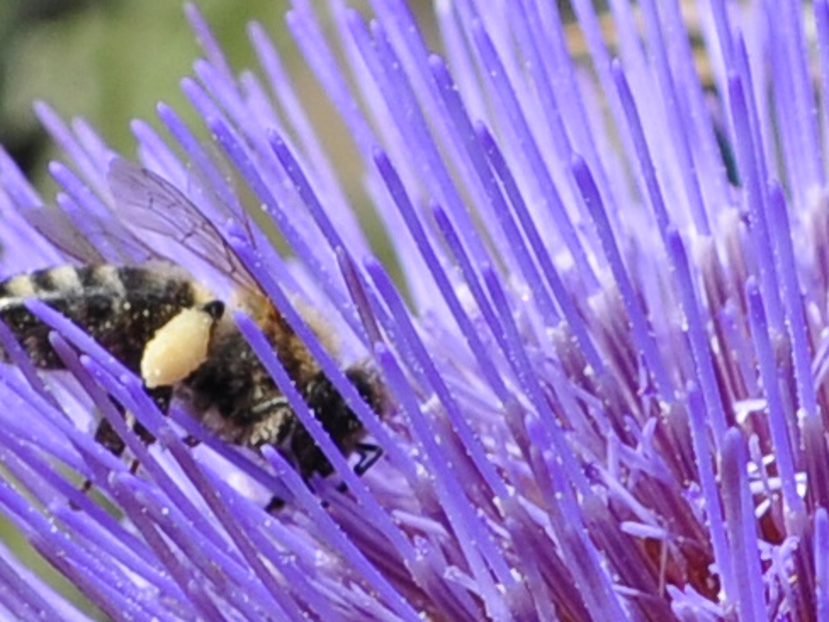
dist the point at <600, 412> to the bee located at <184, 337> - 0.5 inches
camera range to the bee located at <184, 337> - 2.8 inches
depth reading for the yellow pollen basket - 2.8 inches
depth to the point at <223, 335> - 2.9 inches
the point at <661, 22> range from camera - 3.1 inches
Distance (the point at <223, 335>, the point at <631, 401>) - 0.5 inches
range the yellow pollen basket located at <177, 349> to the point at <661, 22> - 0.7 inches
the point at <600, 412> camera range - 2.8 inches
